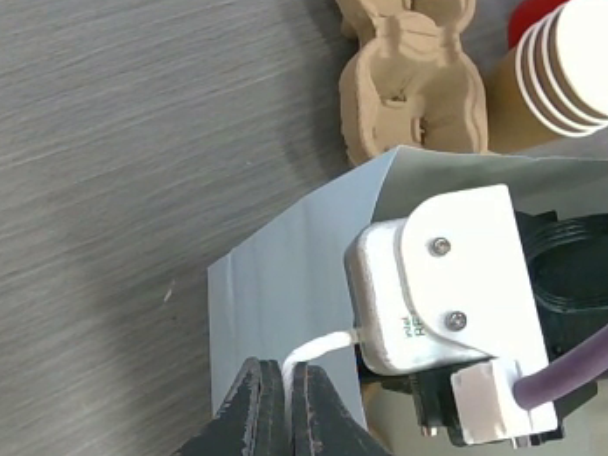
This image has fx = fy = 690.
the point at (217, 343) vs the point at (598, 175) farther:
The point at (217, 343)
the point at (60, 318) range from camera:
423 mm
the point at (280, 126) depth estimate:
512 mm
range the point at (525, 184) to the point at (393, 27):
239 mm
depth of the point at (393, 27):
494 mm
